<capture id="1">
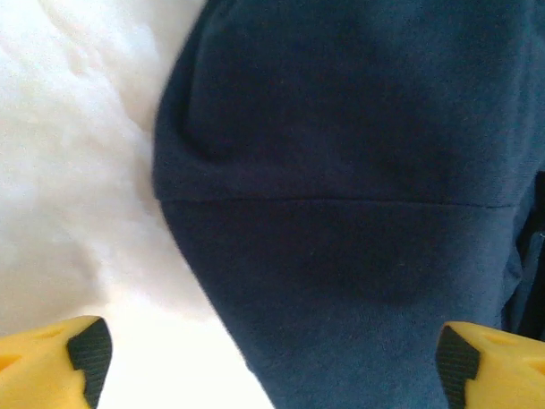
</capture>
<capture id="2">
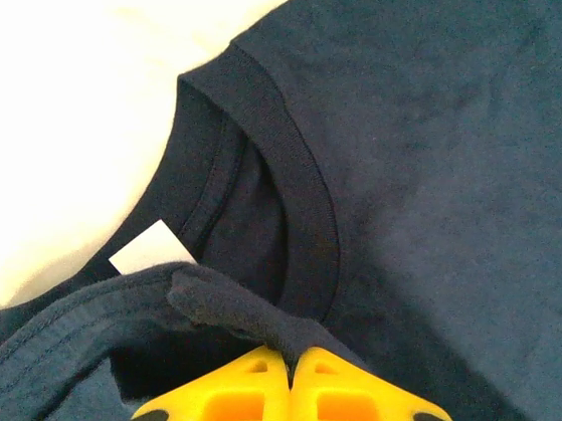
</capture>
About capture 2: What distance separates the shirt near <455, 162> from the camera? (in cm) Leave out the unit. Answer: 20.0
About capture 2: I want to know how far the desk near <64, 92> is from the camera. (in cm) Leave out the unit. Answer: 15.2
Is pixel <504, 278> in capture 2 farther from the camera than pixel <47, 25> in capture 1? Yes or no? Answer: Yes
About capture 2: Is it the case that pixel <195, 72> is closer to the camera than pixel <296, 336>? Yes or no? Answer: No
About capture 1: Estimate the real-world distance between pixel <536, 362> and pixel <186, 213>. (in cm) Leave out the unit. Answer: 9.5
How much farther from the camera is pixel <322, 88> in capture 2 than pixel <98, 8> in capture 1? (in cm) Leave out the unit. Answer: 7.6
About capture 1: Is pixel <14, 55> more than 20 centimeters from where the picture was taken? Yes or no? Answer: No
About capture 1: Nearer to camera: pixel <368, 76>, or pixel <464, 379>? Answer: pixel <464, 379>
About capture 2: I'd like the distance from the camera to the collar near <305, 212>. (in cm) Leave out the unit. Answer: 17.3
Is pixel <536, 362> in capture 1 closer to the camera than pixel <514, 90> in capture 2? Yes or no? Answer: Yes
